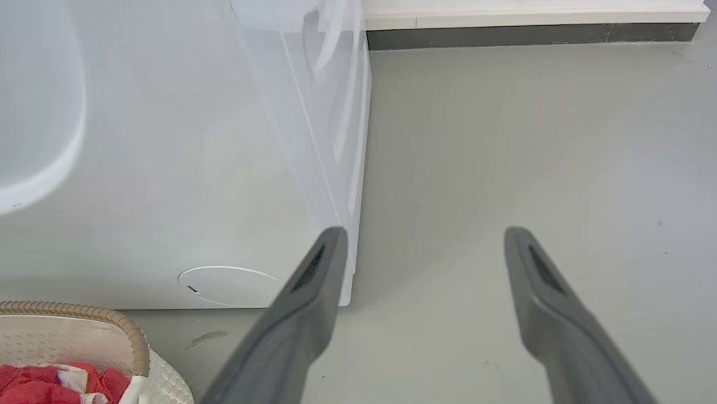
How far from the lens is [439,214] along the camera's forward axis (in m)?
0.592

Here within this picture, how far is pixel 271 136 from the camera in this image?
273mm

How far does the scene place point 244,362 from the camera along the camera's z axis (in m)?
0.074

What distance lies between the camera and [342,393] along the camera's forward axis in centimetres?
45.6

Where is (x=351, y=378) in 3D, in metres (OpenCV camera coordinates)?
(-0.009, 0.205, 0.466)

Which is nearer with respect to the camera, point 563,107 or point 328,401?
point 328,401

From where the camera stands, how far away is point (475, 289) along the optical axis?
19.96 inches

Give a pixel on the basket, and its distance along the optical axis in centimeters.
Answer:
(64, 310), 39.8 centimeters

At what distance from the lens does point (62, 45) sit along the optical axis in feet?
0.828

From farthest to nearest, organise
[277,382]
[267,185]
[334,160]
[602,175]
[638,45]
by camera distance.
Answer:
1. [638,45]
2. [602,175]
3. [334,160]
4. [267,185]
5. [277,382]

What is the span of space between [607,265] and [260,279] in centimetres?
44.0

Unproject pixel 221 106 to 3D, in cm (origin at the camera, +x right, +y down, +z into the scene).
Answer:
(-8.1, -5.7, 25.6)

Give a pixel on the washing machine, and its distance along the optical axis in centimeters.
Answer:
[186, 130], 27.3 centimeters

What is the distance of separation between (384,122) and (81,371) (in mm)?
550

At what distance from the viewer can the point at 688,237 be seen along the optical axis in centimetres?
49.8

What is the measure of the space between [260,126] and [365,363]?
324 millimetres

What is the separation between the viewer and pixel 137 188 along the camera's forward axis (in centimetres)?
32.3

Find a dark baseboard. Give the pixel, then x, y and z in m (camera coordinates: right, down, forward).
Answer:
[536, 32], at (0.368, -0.354, 0.796)

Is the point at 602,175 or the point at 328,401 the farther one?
the point at 602,175

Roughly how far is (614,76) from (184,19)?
0.800m
